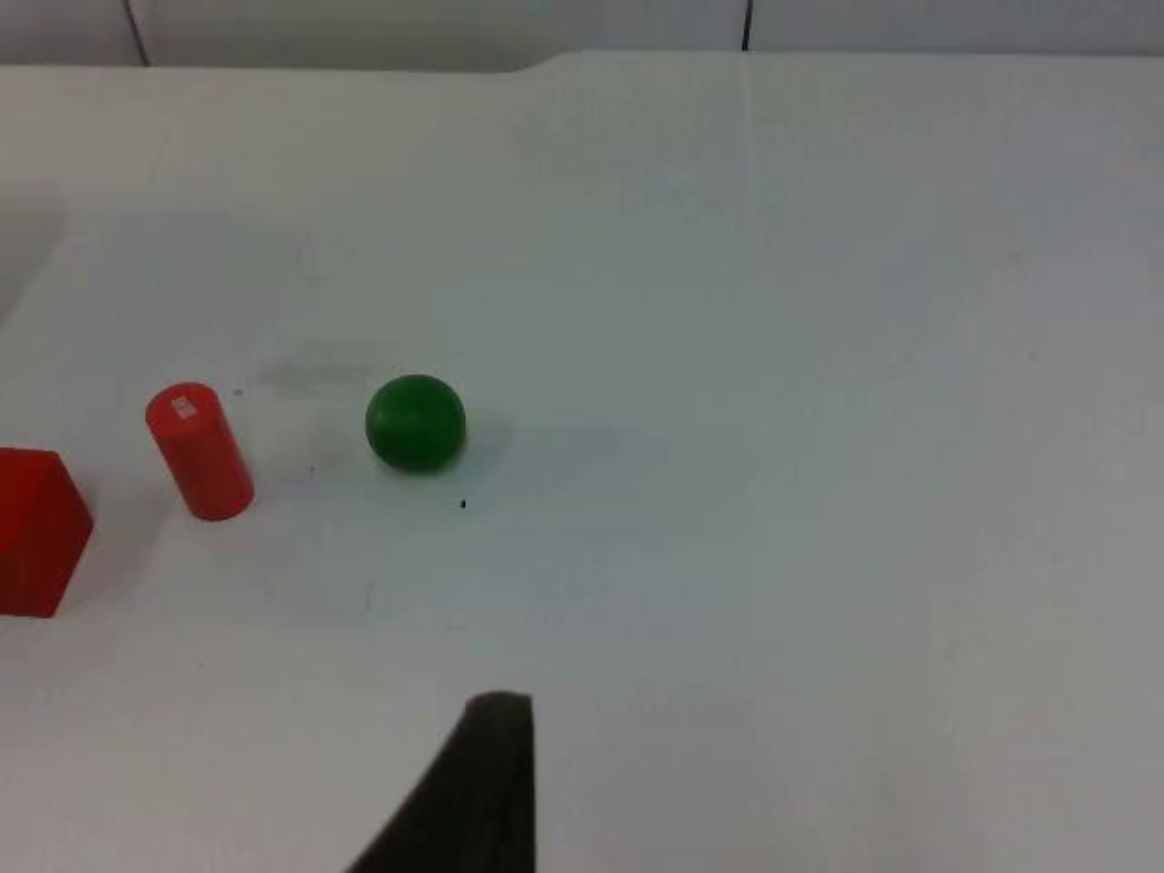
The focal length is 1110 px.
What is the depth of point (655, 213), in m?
0.62
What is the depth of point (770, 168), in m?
0.65
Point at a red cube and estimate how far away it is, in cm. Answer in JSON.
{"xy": [46, 526], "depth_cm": 43.8}
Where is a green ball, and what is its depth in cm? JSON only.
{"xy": [413, 422], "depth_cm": 47.5}
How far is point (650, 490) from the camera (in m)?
0.49
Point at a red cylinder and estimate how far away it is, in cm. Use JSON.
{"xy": [188, 422], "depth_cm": 43.8}
